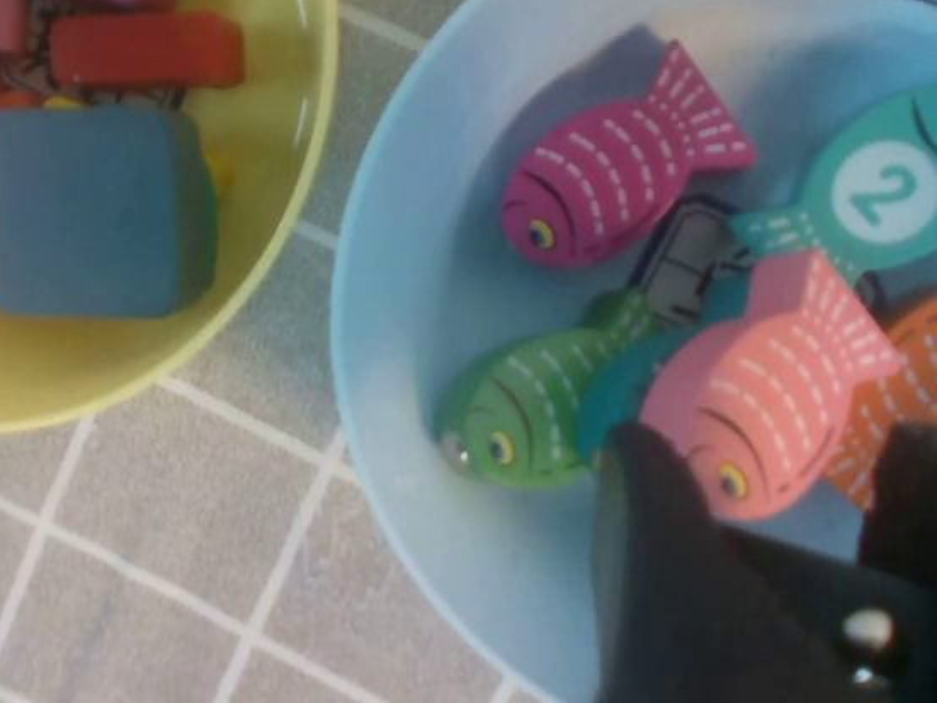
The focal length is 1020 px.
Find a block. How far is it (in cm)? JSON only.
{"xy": [99, 213], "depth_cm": 16.0}
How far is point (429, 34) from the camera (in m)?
0.19
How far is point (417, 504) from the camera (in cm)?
15.5
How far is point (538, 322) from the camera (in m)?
0.18
